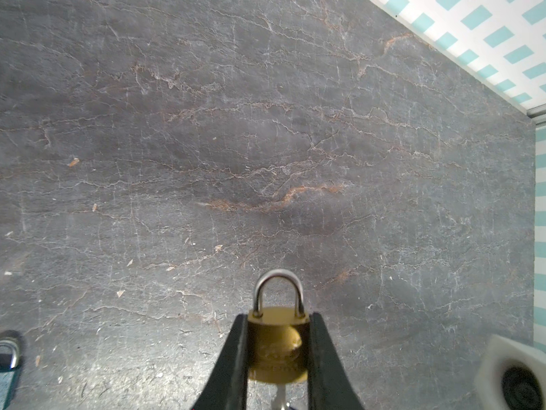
> camera to pixel column 312, row 55 distance pls
[cm] Roughly is fine. Number only.
29
> Can you estimate how far pixel column 308, row 83 is from pixel column 310, row 301, in cm? Roughly is fine. Number only.
25
> I want to know how far pixel column 59, row 60 is from the camera. [cm] Roughly is fine. Number only.
20
